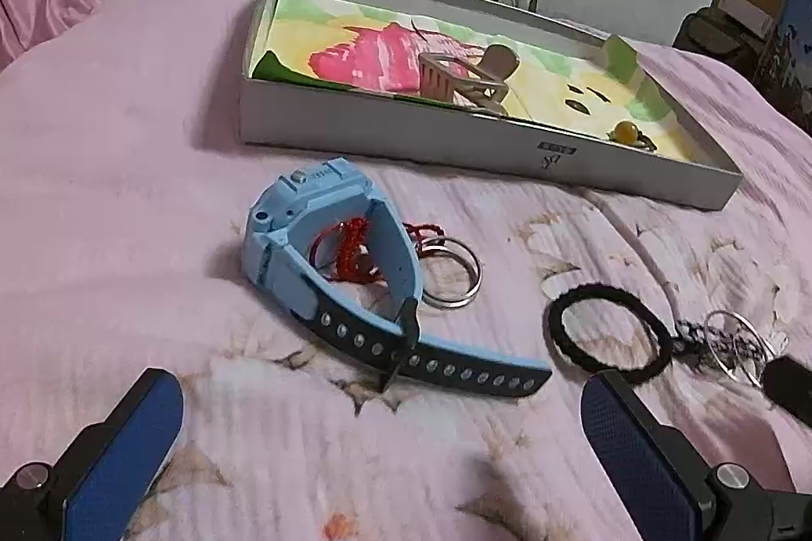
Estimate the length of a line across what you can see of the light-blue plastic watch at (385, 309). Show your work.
True size: about 8.7 cm
Edges: (270, 187), (464, 392)
Apparent size = sqrt((464 - 270)^2 + (392 - 187)^2) = 282 px
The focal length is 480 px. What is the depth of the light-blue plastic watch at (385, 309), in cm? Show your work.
Distance from the camera = focal length * true size / apparent size = 480 * 8.7 / 282 = 14.8 cm
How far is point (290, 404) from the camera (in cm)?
11.4
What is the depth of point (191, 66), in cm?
27.4
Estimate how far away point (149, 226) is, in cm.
16.3
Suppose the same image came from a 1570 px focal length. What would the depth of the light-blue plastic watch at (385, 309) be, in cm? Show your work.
Distance from the camera = focal length * true size / apparent size = 1570 * 8.7 / 282 = 48.4 cm
